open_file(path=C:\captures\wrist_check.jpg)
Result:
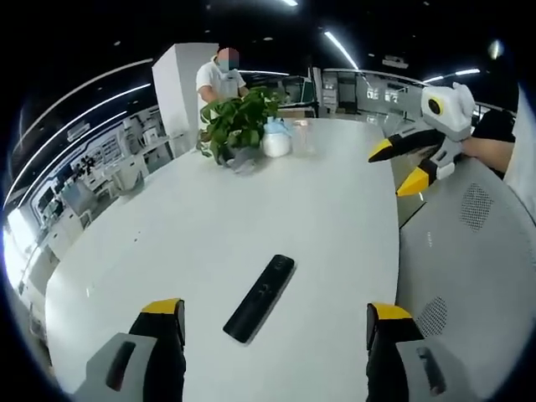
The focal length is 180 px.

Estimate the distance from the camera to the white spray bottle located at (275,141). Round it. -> About 24 inches.
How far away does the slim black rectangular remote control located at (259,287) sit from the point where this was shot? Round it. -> About 10 inches.
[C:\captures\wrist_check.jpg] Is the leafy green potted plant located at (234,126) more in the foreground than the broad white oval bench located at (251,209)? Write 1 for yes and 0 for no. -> 0
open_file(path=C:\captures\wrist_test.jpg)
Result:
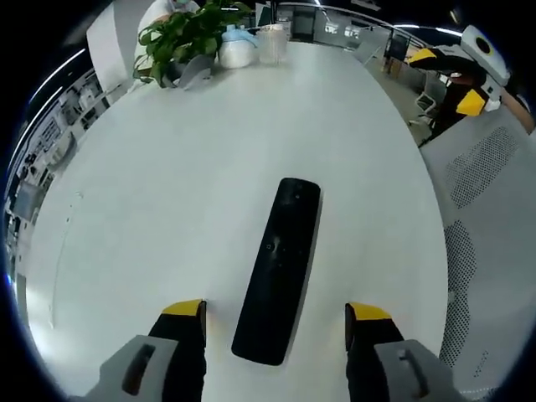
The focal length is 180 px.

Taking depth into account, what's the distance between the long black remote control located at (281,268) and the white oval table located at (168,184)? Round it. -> About 6 inches.
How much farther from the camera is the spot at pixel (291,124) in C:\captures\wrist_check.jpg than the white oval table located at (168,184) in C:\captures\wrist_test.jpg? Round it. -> 16 inches.
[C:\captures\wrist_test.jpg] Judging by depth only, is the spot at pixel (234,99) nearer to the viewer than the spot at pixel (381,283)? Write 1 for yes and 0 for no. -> 0
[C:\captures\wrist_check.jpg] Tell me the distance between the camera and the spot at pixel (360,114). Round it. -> About 170 inches.
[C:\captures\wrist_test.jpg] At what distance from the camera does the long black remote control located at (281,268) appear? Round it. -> About 5 inches.
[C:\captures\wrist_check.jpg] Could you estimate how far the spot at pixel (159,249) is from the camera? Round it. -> About 14 inches.
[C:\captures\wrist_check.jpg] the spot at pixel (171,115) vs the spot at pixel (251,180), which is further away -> The spot at pixel (171,115).
